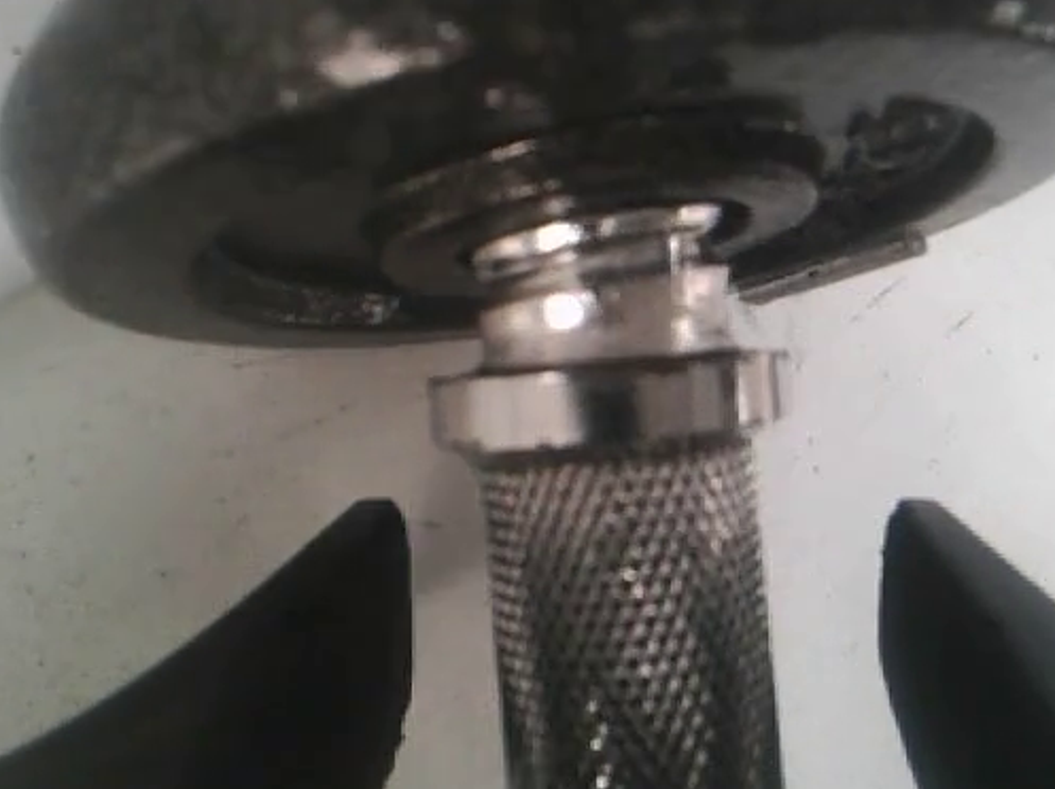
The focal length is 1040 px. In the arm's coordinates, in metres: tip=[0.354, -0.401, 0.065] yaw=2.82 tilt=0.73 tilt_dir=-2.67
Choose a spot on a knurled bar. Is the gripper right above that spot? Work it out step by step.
Knurled bar: at (627, 639)
Where the gripper would land: (546, 554)
Error right in the image ≈ -0.023 m (measured parallel to the ground, though from here the point appears right of the landing spot)
Error up in the image ≈ 0.001 m
Image right, in the arm's axes = (cos(yaw), sin(yaw)) = (cos(2.82), sin(2.82)) = (-0.949, 0.316)
Image up, in the arm's axes = (-sin(yaw), cos(yaw)) = (-0.316, -0.949)
Move = error right * image right + error up * image up = -0.023 * (-0.949, 0.316) + 0.001 * (-0.316, -0.949) = (0.022, -0.008) m
New position = tip + move = (0.354, -0.401) + (0.022, -0.008) = (0.376, -0.409) m
Distance to move = sqrt(0.022^2 + (-0.008)^2) = 0.023 m
Lined up (within 0.02 m)? 0.023 >= 0.02, so no
